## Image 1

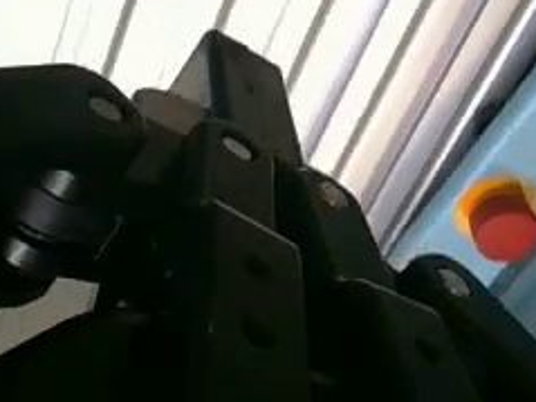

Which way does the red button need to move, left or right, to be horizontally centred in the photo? Left.
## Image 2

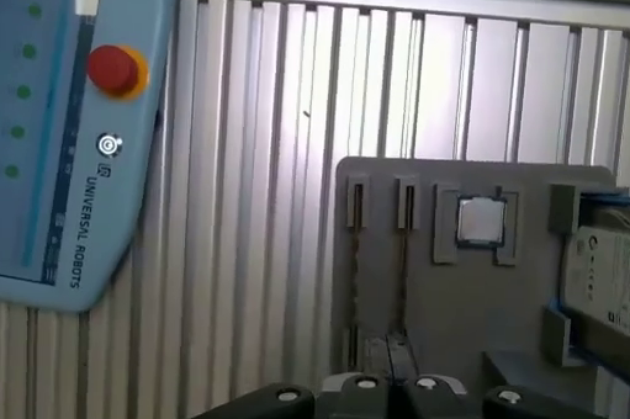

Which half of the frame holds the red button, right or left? Left.
